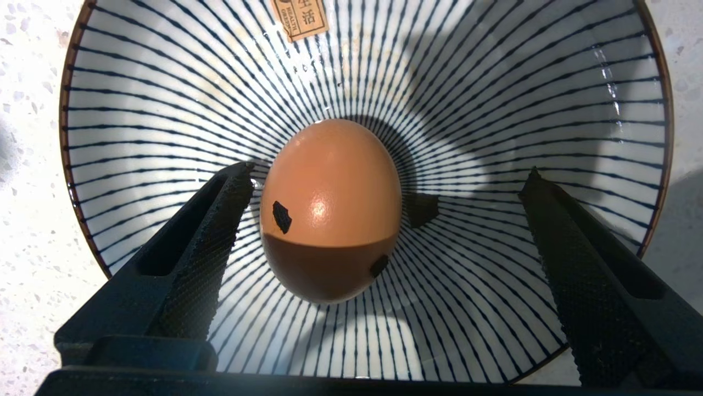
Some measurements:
How far should the jaws open to grab the small pinkish-brown egg? A rough figure will do. 4 cm
What distance is there between the striped blue-and-white ceramic plate and the small pinkish-brown egg? A rough figure will do. 7 cm
Of the small pinkish-brown egg and the striped blue-and-white ceramic plate, which one is farther from the camera? the striped blue-and-white ceramic plate
